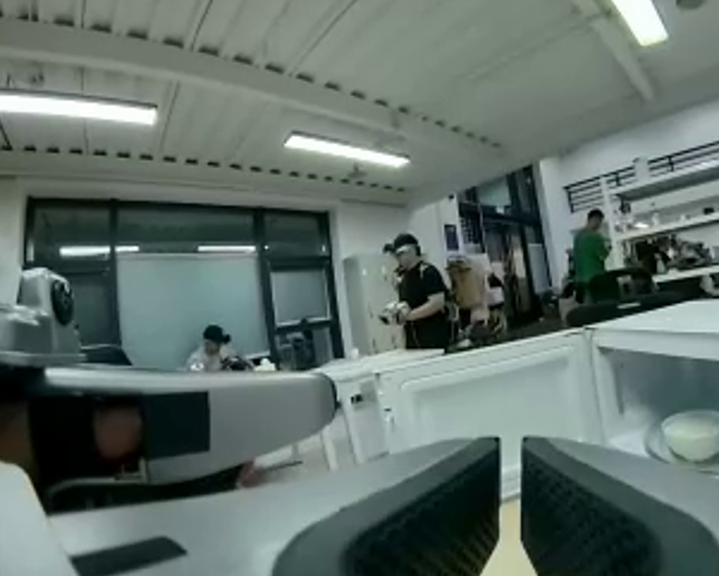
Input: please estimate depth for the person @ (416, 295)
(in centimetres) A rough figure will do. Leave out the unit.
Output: 266
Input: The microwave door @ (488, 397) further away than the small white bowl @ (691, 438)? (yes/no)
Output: yes
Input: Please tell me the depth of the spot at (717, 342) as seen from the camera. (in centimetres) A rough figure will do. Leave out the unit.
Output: 25
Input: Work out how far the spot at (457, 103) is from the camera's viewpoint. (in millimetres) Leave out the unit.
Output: 3039
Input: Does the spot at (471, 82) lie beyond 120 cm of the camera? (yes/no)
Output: yes
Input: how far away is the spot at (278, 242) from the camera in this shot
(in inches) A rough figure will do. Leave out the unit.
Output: 190
